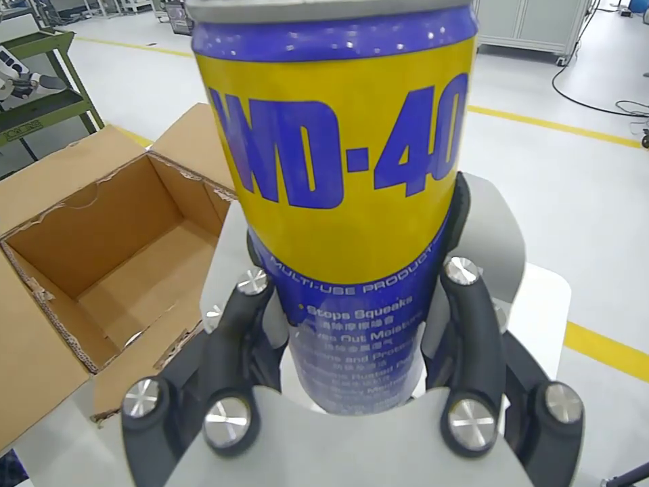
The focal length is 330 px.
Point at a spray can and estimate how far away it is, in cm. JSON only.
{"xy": [334, 35], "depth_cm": 5.3}
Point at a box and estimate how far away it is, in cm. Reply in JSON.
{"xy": [93, 273], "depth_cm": 51.6}
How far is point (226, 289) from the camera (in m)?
0.09
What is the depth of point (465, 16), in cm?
6.2
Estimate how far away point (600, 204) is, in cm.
145.1
